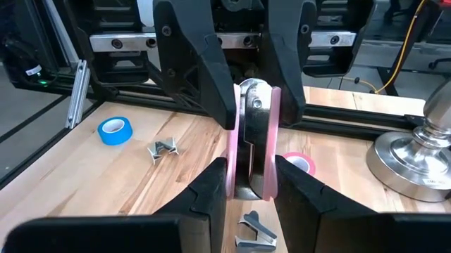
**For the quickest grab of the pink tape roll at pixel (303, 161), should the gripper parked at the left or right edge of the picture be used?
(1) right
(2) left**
1

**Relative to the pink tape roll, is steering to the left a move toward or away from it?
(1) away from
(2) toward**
1

